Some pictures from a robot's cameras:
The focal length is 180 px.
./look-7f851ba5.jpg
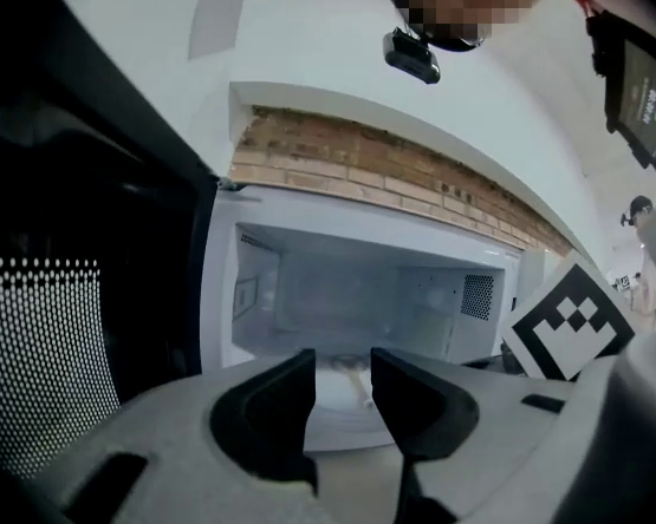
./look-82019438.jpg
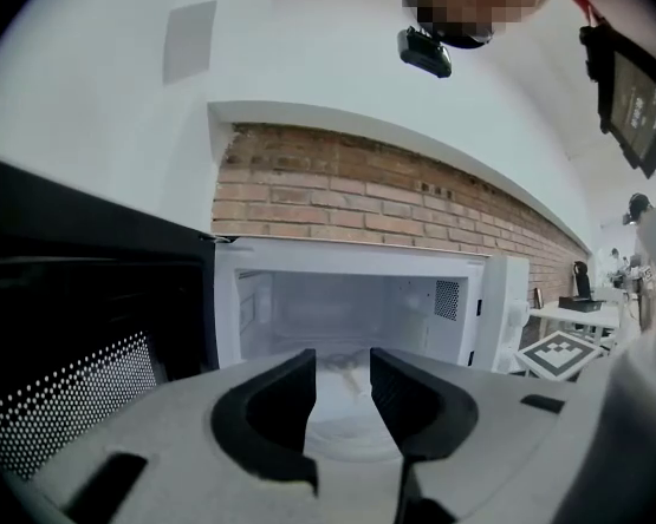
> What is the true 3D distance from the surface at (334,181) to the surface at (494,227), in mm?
829 mm
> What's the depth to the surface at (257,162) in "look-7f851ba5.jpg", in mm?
475 mm
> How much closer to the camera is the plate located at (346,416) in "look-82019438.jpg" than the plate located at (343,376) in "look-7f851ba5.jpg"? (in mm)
43 mm
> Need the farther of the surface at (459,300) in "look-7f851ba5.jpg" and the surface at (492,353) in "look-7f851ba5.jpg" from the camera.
the surface at (459,300) in "look-7f851ba5.jpg"
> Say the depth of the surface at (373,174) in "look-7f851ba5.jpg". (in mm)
519 mm
